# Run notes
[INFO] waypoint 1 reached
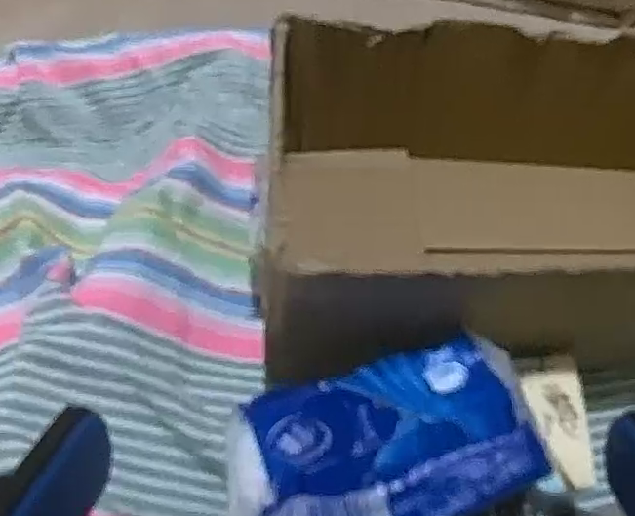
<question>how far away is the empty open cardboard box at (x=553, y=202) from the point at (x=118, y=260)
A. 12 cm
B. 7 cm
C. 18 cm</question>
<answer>C</answer>
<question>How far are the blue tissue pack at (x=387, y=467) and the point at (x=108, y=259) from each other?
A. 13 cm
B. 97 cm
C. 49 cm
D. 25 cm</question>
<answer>A</answer>
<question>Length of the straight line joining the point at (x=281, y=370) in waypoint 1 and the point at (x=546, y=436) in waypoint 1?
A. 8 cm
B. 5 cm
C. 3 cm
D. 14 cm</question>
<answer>A</answer>
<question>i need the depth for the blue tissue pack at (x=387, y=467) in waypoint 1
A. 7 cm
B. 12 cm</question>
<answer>B</answer>
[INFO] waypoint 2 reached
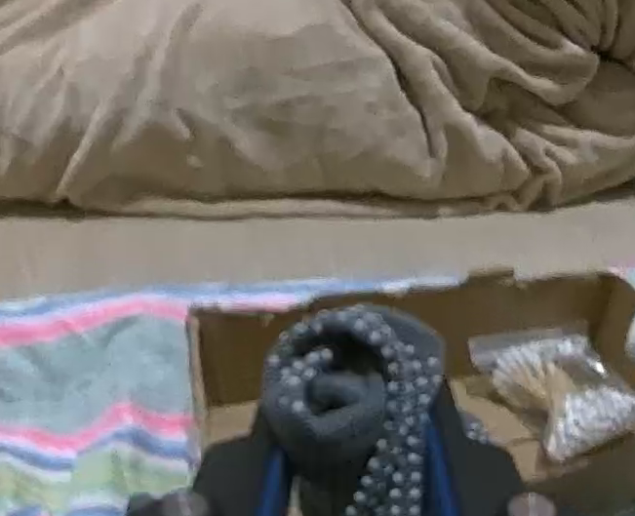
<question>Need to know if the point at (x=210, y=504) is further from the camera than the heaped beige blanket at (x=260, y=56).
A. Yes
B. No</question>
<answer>B</answer>
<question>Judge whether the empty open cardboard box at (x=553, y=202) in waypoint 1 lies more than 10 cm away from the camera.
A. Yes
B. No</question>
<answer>A</answer>
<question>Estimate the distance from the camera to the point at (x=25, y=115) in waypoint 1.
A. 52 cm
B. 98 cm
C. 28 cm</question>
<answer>C</answer>
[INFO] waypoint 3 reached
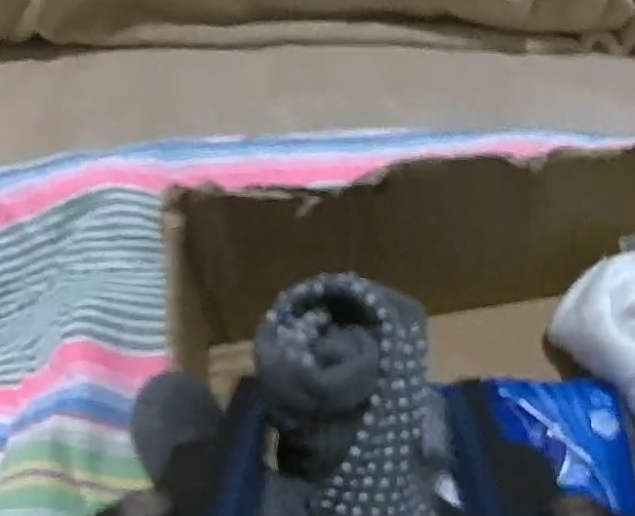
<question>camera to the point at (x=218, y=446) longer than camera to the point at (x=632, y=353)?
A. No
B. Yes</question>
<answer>A</answer>
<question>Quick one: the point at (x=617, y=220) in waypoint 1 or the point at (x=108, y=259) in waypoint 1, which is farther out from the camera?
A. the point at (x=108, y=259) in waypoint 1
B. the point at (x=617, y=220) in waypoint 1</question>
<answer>B</answer>
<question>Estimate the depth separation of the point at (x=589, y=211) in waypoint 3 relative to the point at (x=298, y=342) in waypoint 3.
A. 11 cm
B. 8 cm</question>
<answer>B</answer>
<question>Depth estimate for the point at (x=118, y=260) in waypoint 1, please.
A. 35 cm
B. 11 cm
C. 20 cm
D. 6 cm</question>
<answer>C</answer>
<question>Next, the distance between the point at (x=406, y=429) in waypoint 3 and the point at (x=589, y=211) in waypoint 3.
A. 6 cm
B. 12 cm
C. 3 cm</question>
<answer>B</answer>
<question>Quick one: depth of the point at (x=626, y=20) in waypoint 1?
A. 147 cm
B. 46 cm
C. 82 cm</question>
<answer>B</answer>
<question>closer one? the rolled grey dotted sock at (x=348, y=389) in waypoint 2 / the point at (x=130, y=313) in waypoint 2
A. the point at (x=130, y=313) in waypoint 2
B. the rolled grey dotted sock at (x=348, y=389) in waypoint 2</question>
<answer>B</answer>
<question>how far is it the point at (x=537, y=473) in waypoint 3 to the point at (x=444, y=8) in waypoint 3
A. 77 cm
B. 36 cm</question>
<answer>B</answer>
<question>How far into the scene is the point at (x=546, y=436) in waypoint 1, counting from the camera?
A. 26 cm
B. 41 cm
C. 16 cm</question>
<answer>C</answer>
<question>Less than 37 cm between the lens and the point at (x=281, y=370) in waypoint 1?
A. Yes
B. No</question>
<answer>A</answer>
